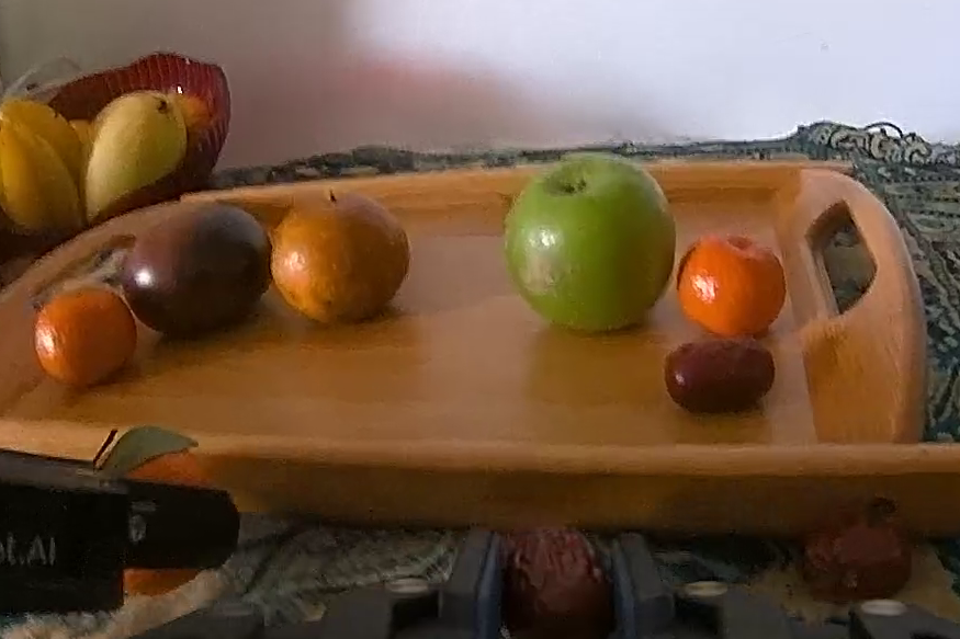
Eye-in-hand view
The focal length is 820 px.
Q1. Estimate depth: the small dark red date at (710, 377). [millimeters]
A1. The small dark red date at (710, 377) is at a depth of 228 mm.

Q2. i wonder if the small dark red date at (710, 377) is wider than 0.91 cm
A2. yes

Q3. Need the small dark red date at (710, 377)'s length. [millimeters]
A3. At full length, the small dark red date at (710, 377) measures close to 32 mm.

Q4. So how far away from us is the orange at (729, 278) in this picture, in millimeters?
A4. From the viewpoint of this photo, the orange at (729, 278) is 260 mm away.

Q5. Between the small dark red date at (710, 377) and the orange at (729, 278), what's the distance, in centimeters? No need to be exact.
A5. The Euclidean distance from the small dark red date at (710, 377) to the orange at (729, 278) measures 5 cm.

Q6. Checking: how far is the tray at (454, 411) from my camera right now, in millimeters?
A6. From where the picture was taken, the tray at (454, 411) is about 252 mm away.

